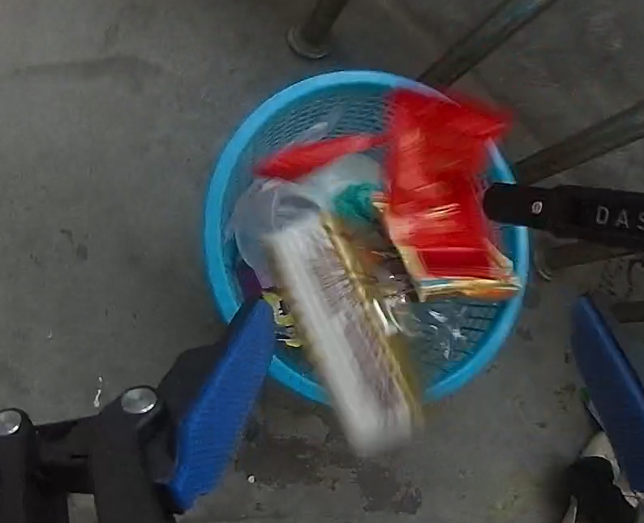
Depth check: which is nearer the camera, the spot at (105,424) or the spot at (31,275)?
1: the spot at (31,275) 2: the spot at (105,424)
2

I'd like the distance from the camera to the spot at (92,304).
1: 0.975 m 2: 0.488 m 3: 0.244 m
2

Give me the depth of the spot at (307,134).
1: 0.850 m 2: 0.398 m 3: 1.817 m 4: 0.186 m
2

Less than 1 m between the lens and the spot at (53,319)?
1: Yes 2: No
1

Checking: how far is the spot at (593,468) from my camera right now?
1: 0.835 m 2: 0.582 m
2

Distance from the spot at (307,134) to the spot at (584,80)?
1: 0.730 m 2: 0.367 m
2

